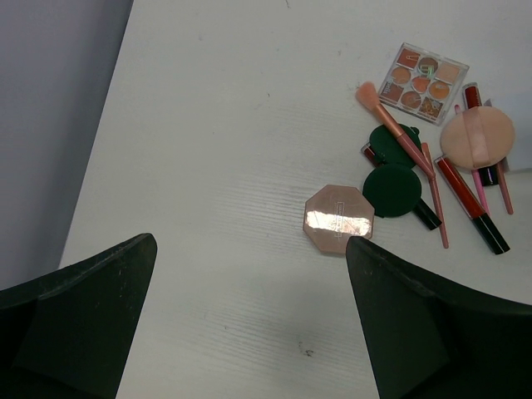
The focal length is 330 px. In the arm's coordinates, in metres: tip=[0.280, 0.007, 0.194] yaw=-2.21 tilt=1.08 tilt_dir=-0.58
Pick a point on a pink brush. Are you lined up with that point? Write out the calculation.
Pink brush: pixel (477, 180)
Spot straight below the gripper: (279, 256)
Error right in the picture: about 0.191 m
Error up in the picture: about 0.071 m
Picture right, in the arm's axes = (cos(yaw), sin(yaw)) = (cos(-2.21), sin(-2.21)) = (-0.597, -0.803)
Picture up, in the arm's axes = (-sin(yaw), cos(yaw)) = (0.803, -0.597)
Move = error right * picture right + error up * picture up = 0.191 * (-0.597, -0.803) + 0.071 * (0.803, -0.597) = (-0.057, -0.196) m
Goal = tip + move = (0.280, 0.007) + (-0.057, -0.196) = (0.223, -0.189) m
Length of the move = sqrt((-0.057)^2 + (-0.196)^2) = 0.204 m
Lined up (within 0.02 m)? 0.204 >= 0.02, so no
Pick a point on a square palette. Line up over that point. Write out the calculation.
Square palette: pixel (424, 81)
Spot straight below the gripper: (279, 256)
Error right in the picture: about 0.151 m
Error up in the picture: about 0.176 m
Picture right, in the arm's axes = (cos(yaw), sin(yaw)) = (cos(-2.21), sin(-2.21)) = (-0.597, -0.803)
Picture up, in the arm's axes = (-sin(yaw), cos(yaw)) = (0.803, -0.597)
Move = error right * picture right + error up * picture up = 0.151 * (-0.597, -0.803) + 0.176 * (0.803, -0.597) = (0.051, -0.226) m
Goal = tip + move = (0.280, 0.007) + (0.051, -0.226) = (0.331, -0.219) m
Length of the move = sqrt(0.051^2 + (-0.226)^2) = 0.232 m
Lined up to begin with (within 0.02 m)? 0.232 >= 0.02, so no
